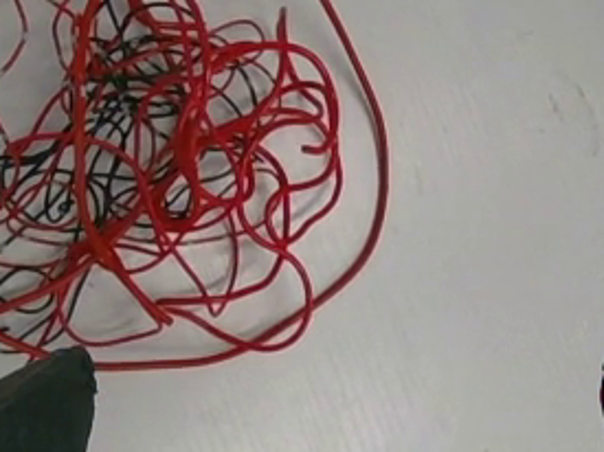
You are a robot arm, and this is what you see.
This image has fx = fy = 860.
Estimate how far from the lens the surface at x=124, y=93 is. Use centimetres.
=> The surface at x=124, y=93 sits about 32.1 centimetres away.
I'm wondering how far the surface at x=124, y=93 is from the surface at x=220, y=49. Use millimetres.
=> They're about 40 millimetres apart.
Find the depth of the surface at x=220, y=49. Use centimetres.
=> Its depth is about 33.2 centimetres.
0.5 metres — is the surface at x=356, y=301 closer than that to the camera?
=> Yes.
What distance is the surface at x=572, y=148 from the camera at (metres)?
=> It's 0.393 metres away.
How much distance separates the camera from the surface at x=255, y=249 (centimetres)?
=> I'd say 34.1 centimetres.
